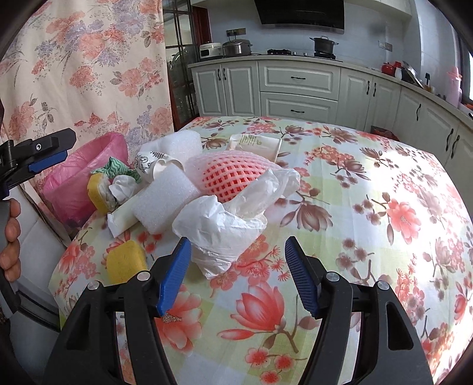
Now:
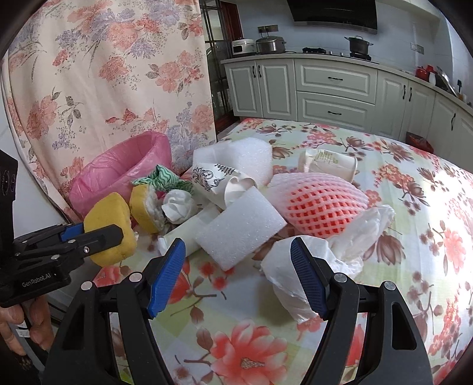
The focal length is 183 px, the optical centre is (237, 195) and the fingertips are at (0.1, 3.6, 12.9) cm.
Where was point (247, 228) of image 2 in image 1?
[165, 197]
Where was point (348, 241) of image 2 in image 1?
[239, 197]
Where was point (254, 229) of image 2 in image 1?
[170, 197]
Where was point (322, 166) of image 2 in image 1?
[245, 148]
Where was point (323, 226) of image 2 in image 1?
[230, 192]
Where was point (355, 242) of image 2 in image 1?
[249, 198]
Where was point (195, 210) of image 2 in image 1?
[137, 191]
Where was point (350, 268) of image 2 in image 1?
[248, 224]
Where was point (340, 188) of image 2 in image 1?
[247, 160]
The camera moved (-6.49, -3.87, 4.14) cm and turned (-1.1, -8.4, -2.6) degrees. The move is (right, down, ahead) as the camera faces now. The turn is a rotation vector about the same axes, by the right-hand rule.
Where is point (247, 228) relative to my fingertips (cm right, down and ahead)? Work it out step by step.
Same point in image 1: (165, 197)
Lens distortion: too large to triangulate
Estimated depth ≈ 17.8 cm
Right of the camera = (x − centre x) × depth / focal length = (247 − 237) × 17.8 / 183 = 1.0 cm
Down from the camera = (y − centre y) × depth / focal length = (228 − 195) × 17.8 / 183 = 3.2 cm
Offset = (right, down, depth) − fingertips = (1.0, 3.2, 17.8) − (0.1, 3.6, 12.9) = (0.9, -0.4, 4.9) cm
Between the fingers? no
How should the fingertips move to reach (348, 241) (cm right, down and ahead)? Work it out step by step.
Same point in image 1: (239, 197)
Lens distortion: too large to triangulate
Estimated depth ≈ 12.9 cm
Right of the camera ≈ 9.3 cm
Down from the camera ≈ 3.8 cm
Offset = (right, down, depth) − fingertips = (9.3, 3.8, 12.9) − (0.1, 3.6, 12.9) = (9.2, 0.2, 0.0) cm
Between the fingers? no
